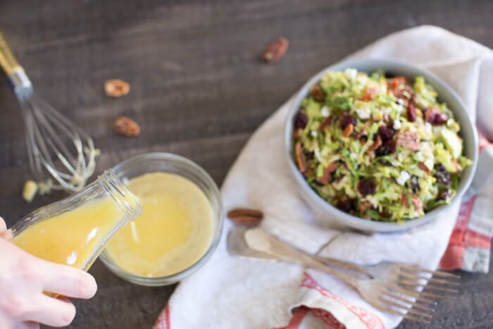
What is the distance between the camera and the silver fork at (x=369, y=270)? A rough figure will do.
55 centimeters
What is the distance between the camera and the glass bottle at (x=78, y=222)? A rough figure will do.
46 centimeters
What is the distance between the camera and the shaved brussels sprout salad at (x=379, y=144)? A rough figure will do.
52 centimeters
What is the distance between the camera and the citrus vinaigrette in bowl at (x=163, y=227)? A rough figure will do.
55 centimeters
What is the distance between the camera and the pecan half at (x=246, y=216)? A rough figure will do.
58 centimeters
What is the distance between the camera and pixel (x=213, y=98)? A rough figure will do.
63 centimeters
